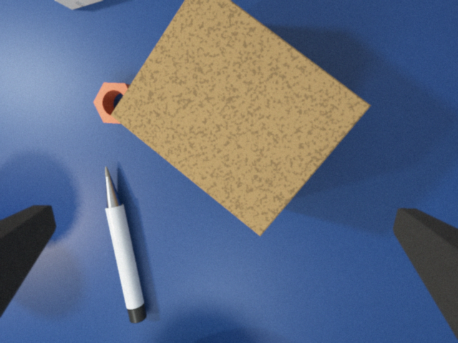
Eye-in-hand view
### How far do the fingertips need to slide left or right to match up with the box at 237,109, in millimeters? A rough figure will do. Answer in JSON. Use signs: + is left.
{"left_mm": -6}

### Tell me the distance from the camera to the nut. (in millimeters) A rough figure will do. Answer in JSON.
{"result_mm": 281}

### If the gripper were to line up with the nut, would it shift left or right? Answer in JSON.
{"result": "left"}

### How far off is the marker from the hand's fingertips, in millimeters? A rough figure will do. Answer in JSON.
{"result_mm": 214}

